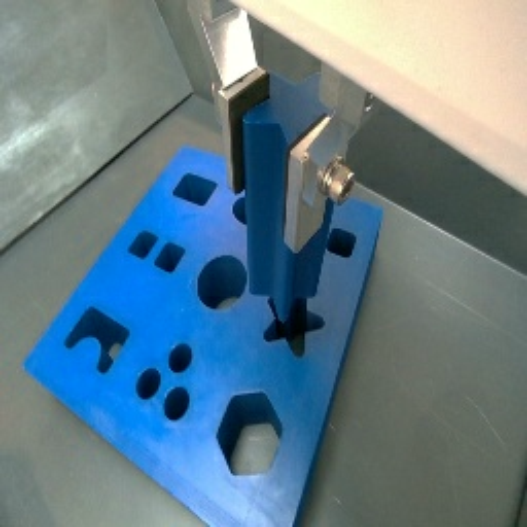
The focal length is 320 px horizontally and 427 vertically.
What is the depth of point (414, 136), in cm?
31.6
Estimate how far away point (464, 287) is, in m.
0.298
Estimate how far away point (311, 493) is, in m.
0.233
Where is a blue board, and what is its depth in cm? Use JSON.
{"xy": [163, 348], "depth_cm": 24.8}
